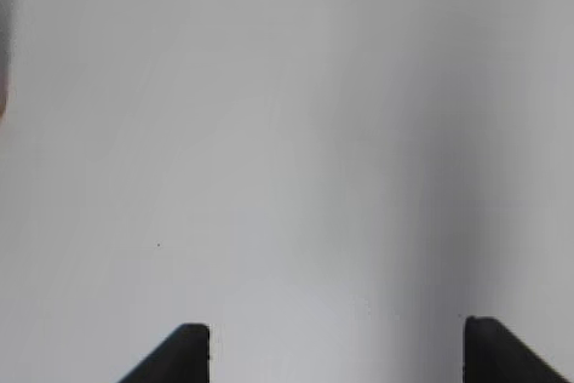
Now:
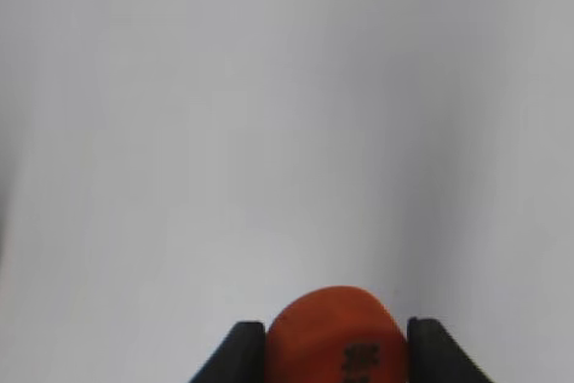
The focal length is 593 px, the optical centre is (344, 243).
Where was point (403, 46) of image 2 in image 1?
out of view
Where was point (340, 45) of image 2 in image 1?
out of view
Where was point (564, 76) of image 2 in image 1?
out of view
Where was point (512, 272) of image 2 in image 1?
[471, 41]
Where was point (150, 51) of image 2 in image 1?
out of view
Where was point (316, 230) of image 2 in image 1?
[283, 13]
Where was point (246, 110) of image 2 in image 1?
out of view
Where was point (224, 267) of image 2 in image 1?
[201, 51]
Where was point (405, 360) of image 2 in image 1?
on the gripper
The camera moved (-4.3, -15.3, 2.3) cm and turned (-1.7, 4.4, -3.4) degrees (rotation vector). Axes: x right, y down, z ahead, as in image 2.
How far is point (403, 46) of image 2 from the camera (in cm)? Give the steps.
Match in image 1: out of view, so can't triangulate
Depth ≈ 35.6 cm
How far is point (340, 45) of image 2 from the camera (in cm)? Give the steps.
Match in image 1: out of view, so can't triangulate
Depth ≈ 35.3 cm
